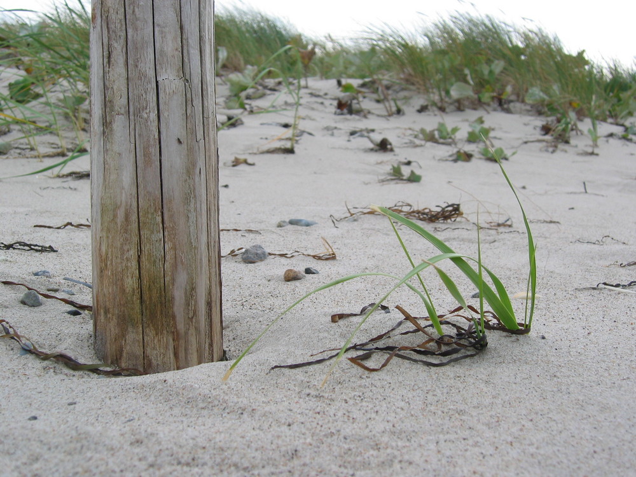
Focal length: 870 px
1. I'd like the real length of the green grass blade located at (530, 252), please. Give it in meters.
around 0.193 meters
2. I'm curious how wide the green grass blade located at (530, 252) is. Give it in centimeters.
0.8 centimeters, roughly.
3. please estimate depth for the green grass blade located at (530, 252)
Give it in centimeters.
Around 85.1 centimeters.
